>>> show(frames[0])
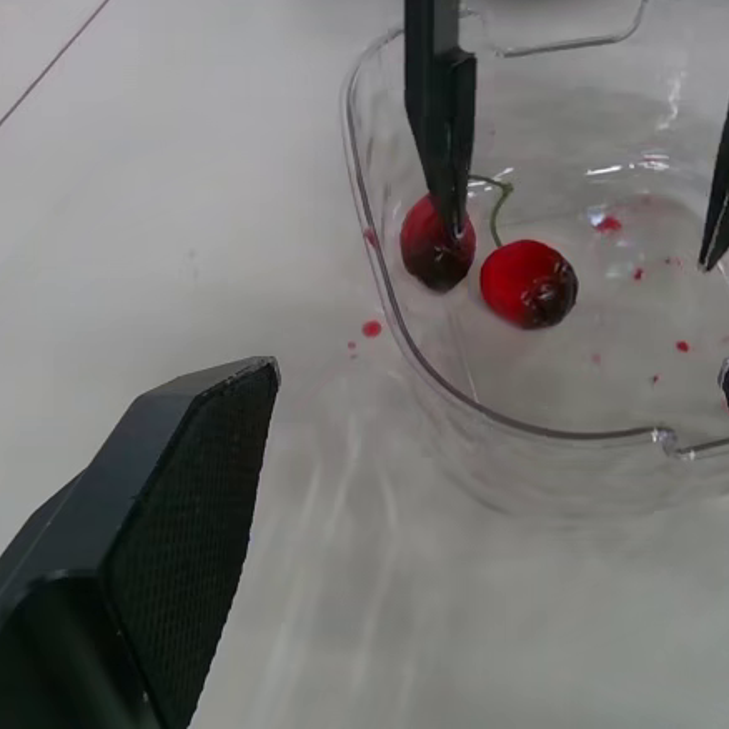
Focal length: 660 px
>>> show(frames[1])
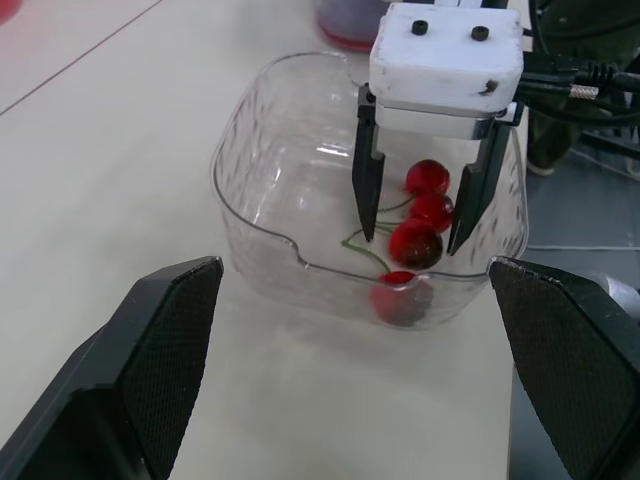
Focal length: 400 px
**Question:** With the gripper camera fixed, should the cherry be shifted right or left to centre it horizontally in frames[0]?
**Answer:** Left.

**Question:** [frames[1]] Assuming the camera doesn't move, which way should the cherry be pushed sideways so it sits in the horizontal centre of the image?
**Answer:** Left.

